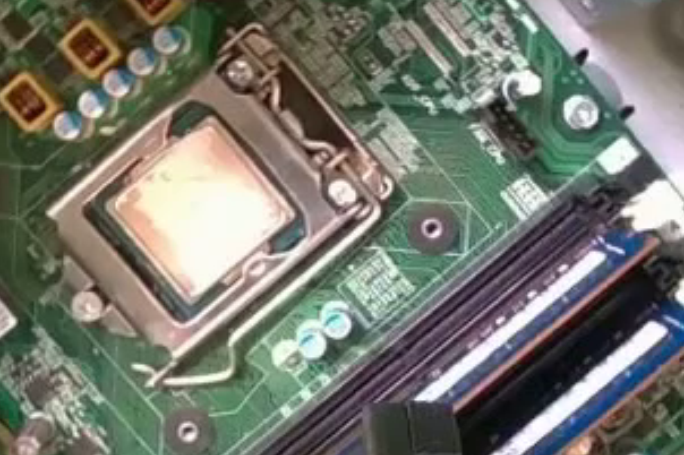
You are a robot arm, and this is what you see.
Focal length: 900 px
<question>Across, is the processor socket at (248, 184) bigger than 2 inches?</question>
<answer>Yes</answer>
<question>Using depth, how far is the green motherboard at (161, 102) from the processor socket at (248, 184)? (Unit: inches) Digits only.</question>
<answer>1.1</answer>
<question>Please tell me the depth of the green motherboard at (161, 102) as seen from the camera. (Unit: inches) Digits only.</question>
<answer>8.0</answer>
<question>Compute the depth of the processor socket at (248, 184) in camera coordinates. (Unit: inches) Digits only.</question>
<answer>8.0</answer>
